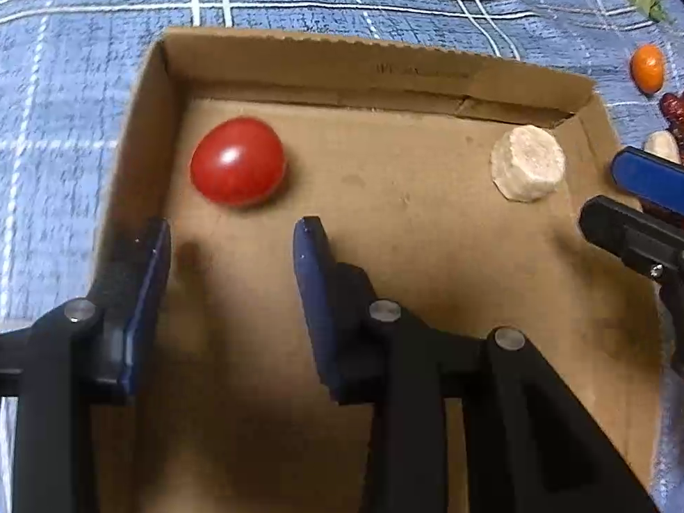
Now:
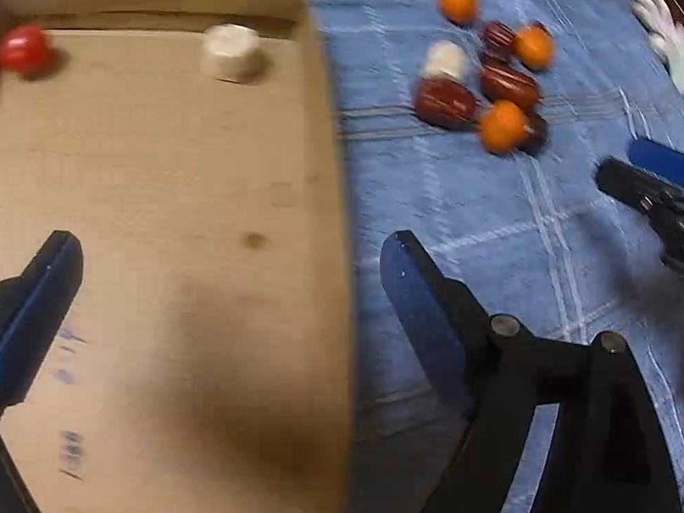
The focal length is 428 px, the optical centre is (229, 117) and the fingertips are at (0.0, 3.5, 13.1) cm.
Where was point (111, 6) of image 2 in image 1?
[345, 80]
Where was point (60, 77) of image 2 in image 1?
[306, 204]
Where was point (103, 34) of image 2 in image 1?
[325, 116]
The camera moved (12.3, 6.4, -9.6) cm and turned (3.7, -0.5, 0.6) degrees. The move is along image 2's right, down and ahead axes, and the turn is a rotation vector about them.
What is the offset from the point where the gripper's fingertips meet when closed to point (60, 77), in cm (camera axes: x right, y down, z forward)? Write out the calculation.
Match in image 1: (306, 204)
Lens distortion: small
Without the rotation = (306, 204) rotated by (-3.7, 0.5, -0.6) degrees = (312, 233)
Shift in x = 312 - 60 = 252 px
Pixels from centre = 312 - 229 = 83 px
Depth = (focal length × move right - pixels from centre × move ahead) / shift = (428 × 12.3 - 83 × (-9.6)) / 252 = (5264.4 - (-796.8)) / 252 = 6061.2 / 252 = 24.1 cm
Right of the camera ≈ -10.0 cm
Down from the camera ≈ -2.4 cm
From the fingertips = (right, down, depth) - fingertips = (-10.0, -2.4, 24.1) - (0.0, 3.5, 13.1) = (-10.0, -5.9, 11.0) cm
Would closing now pinch that exact spot? no
